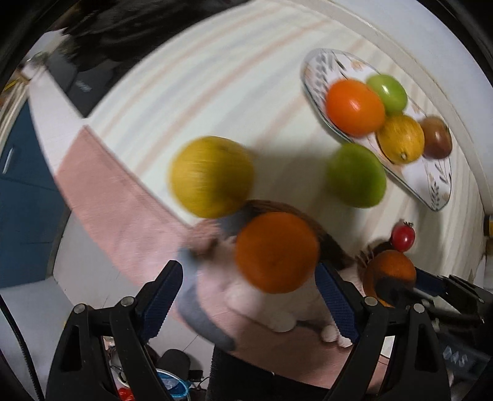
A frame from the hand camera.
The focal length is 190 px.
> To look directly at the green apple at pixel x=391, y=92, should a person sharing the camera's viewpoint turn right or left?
Right.
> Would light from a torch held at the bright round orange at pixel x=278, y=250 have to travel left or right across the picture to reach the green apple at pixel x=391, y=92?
Right.
